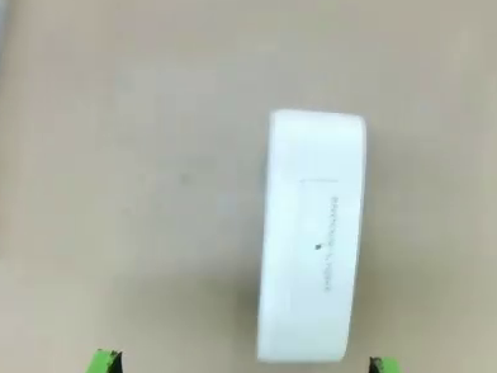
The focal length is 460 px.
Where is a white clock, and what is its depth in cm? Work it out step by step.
Pixel: (312, 234)
Endpoints: (306, 361), (318, 112)
Apparent size = √((318 - 306)² + (361 - 112)²) = 249 px
Actual size ≈ 13.6 cm
Depth = focal length · actual size / apparent size = 460 · 13.6 / 249 = 25.1 cm
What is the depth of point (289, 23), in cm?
27.9
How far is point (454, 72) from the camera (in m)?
0.271
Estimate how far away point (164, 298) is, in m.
0.307
